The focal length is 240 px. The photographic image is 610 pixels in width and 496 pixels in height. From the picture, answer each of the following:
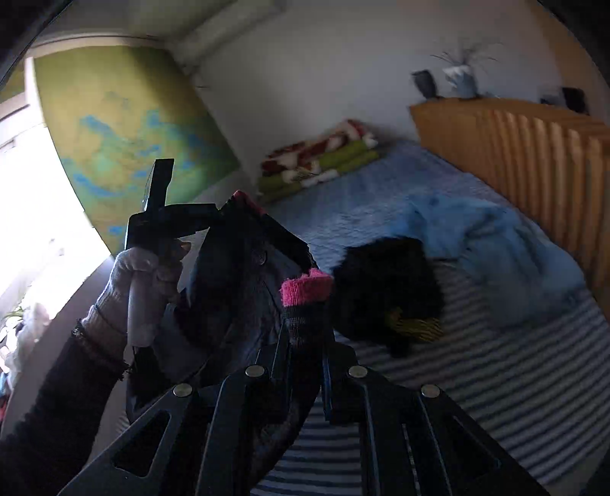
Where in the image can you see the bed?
[495, 381]

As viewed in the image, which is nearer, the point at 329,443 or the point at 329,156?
the point at 329,443

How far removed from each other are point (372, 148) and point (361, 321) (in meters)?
1.296

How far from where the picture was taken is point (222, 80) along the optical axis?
1391mm

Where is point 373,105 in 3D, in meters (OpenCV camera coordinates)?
(0.551, -1.225, 1.422)

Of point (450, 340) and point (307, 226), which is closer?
point (450, 340)

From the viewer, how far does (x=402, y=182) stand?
35.30 inches

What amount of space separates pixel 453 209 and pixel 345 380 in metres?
0.537

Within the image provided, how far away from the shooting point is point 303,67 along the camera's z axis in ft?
4.313

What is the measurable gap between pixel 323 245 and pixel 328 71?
1504 mm

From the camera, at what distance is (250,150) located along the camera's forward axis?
181.8cm

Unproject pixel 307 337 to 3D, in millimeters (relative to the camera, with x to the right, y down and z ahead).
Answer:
(2, 29, 94)

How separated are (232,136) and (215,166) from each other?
411 millimetres

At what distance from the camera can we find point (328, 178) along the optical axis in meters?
1.452

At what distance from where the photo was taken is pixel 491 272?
1.038ft

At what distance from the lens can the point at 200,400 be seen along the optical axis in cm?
6.5

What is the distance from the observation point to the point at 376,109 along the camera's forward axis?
4.711 feet

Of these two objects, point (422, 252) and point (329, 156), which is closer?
point (422, 252)
